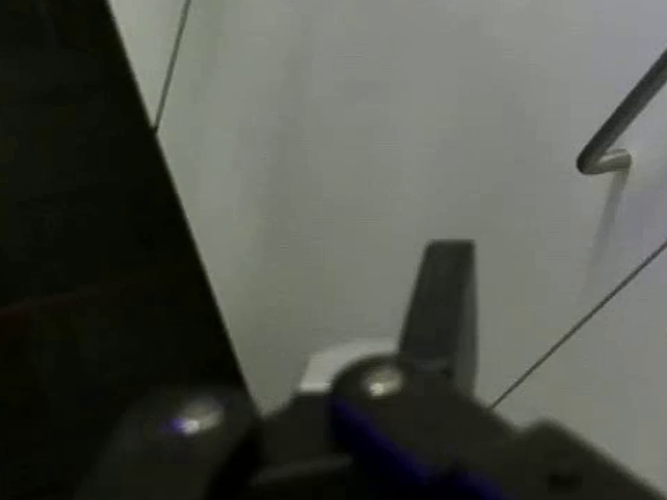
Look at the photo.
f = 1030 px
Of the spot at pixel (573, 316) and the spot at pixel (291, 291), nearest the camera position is the spot at pixel (573, 316).
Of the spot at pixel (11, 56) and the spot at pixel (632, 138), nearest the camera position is the spot at pixel (632, 138).
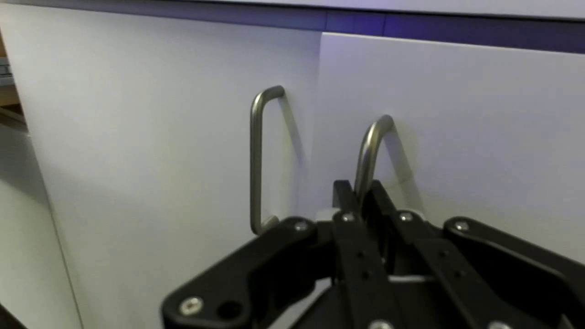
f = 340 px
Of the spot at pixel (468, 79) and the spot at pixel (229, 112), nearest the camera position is the spot at pixel (468, 79).
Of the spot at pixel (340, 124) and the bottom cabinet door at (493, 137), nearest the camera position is the bottom cabinet door at (493, 137).
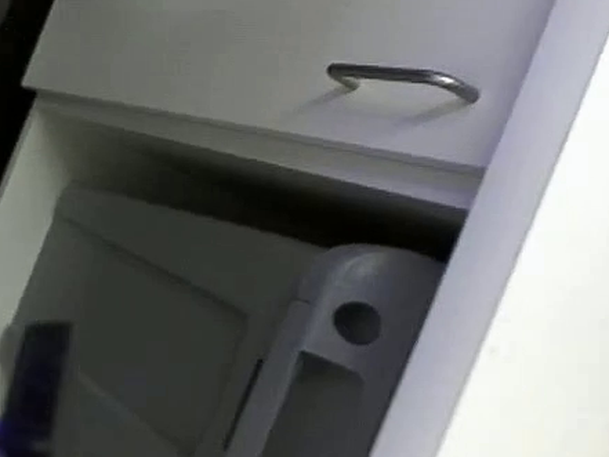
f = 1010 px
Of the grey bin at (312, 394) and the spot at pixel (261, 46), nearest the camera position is the grey bin at (312, 394).
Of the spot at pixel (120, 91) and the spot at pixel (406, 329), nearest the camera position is the spot at pixel (406, 329).
